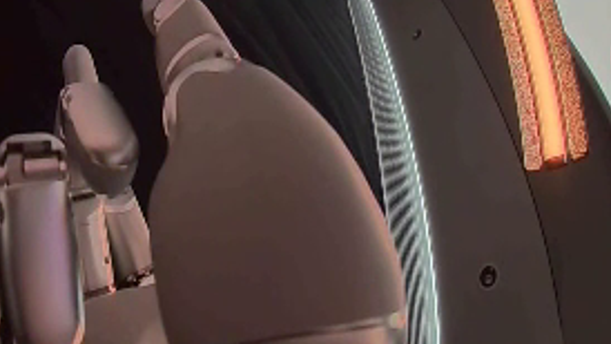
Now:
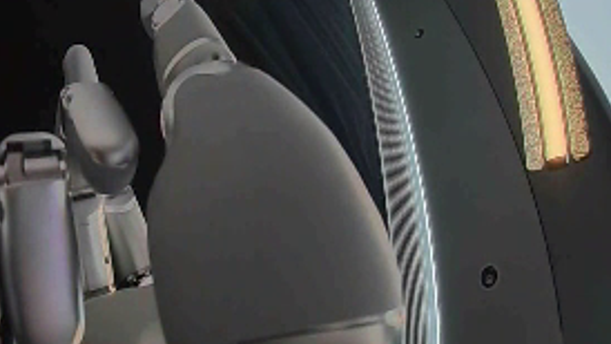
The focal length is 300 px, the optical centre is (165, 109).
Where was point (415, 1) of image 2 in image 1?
[413, 2]
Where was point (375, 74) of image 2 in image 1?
[373, 75]
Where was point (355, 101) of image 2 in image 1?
[354, 103]
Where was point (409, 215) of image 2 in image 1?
[408, 222]
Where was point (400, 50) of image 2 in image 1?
[398, 51]
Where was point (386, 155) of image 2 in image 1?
[385, 156]
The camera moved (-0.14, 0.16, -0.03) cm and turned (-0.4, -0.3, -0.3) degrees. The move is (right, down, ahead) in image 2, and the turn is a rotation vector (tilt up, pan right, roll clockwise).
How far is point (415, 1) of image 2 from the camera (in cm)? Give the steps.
Match in image 1: (413, 2)
Lens distortion: too large to triangulate
Estimated depth ≈ 169.5 cm
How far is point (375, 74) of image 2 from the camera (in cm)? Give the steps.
Match in image 1: (373, 75)
Lens distortion: too large to triangulate
Estimated depth ≈ 176.6 cm
